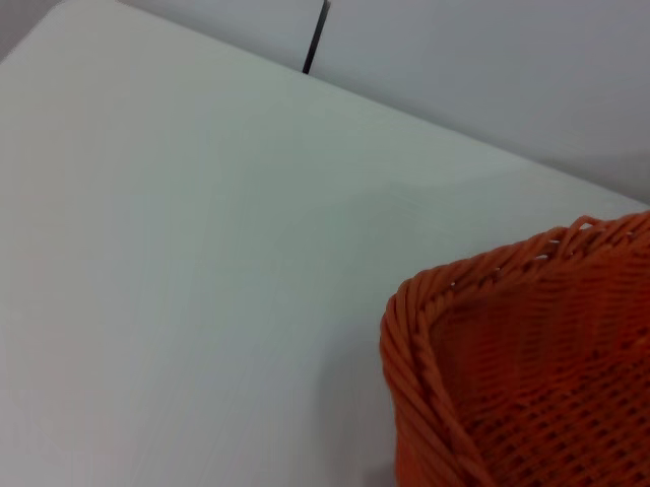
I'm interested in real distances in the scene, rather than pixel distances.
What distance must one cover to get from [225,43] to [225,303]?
0.629 ft

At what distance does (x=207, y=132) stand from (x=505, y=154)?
19.4cm

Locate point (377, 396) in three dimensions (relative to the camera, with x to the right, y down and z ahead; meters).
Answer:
(0.026, 0.067, 0.275)

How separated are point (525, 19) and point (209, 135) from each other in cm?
19.2

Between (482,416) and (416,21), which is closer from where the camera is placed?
(482,416)

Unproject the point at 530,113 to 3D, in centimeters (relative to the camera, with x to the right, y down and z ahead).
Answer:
(13.8, -8.7, 40.5)

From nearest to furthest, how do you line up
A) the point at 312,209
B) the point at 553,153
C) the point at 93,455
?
the point at 93,455 < the point at 312,209 < the point at 553,153

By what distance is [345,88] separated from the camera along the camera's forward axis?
1.357ft

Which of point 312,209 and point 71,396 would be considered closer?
point 71,396

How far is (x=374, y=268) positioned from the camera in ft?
1.040

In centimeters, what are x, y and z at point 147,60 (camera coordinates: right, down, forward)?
(-9.7, -10.6, 35.5)

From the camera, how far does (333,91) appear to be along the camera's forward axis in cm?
39.0

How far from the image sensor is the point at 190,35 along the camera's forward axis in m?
0.379

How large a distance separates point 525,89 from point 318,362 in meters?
0.231

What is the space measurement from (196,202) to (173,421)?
11.1 cm

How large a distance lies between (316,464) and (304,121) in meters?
0.199

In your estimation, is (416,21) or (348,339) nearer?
(348,339)

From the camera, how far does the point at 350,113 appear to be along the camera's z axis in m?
0.383

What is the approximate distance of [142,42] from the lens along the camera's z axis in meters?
0.363

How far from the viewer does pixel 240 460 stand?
0.793 feet

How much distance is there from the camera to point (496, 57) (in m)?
0.379

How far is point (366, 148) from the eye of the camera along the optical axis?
1.205 ft

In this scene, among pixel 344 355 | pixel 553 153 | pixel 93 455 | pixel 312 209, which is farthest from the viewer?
pixel 553 153
